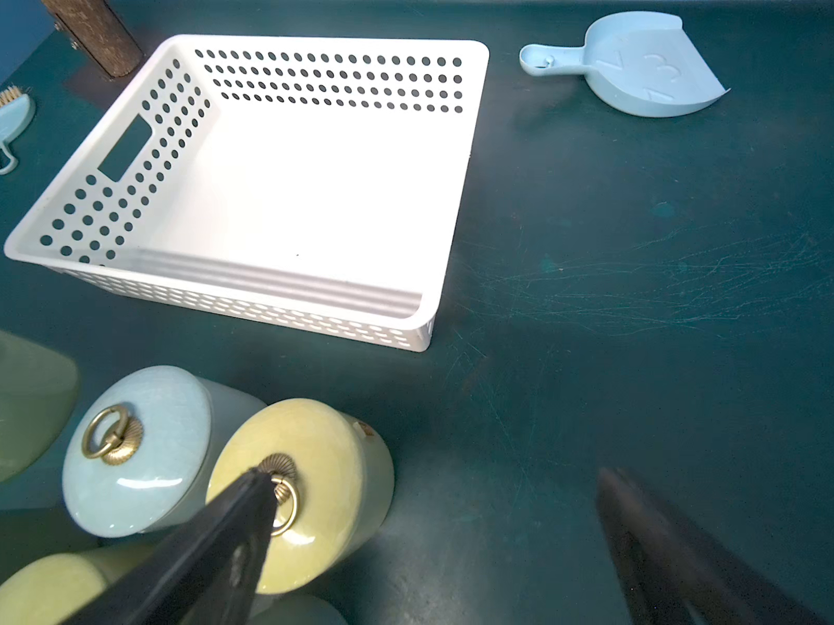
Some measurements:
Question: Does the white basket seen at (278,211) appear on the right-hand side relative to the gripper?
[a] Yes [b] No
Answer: [b] No

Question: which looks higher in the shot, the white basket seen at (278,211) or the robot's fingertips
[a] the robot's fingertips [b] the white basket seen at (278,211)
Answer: [b] the white basket seen at (278,211)

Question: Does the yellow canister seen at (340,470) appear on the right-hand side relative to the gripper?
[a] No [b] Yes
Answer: [a] No

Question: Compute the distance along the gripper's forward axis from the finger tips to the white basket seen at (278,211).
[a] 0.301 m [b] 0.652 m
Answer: [a] 0.301 m

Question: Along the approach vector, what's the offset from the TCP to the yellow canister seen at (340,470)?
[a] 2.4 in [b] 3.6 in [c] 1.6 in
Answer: [a] 2.4 in

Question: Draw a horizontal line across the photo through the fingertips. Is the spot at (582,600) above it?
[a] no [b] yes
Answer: [a] no

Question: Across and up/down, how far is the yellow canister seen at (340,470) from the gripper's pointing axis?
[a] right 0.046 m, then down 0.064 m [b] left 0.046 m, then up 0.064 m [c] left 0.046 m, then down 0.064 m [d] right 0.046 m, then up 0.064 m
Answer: [c] left 0.046 m, then down 0.064 m

